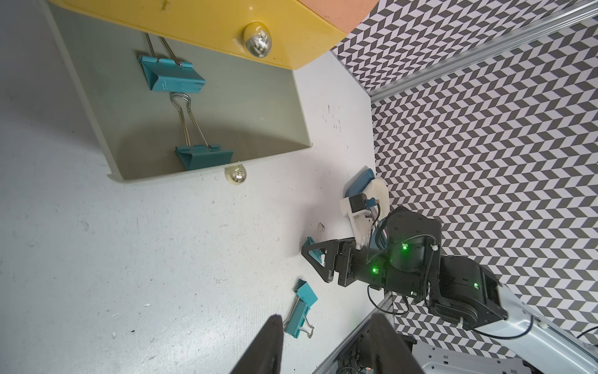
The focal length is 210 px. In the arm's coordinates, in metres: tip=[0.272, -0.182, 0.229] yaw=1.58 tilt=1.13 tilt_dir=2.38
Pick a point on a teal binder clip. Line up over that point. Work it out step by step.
Teal binder clip: pixel (171, 75)
Spot straight below the gripper: (143, 284)
Gap right in the picture ~ -0.021 m, ignoring height (the point only appears right of the landing spot because of the viewpoint)
Gap up in the picture ~ 0.195 m
Picture right, in the arm's axes = (cos(yaw), sin(yaw)) = (cos(1.58), sin(1.58)) = (-0.009, 1.000)
Picture up, in the arm's axes = (-sin(yaw), cos(yaw)) = (-1.000, -0.009)
Move = gap right * picture right + gap up * picture up = -0.021 * (-0.009, 1.000) + 0.195 * (-1.000, -0.009) = (-0.195, -0.023) m
Target = tip + move = (0.272, -0.182) + (-0.195, -0.023) = (0.077, -0.205) m
Distance to move = sqrt((-0.195)**2 + (-0.023)**2) = 0.196 m
Lined up before the move (within 0.02 m)? 0.196 >= 0.02, so no
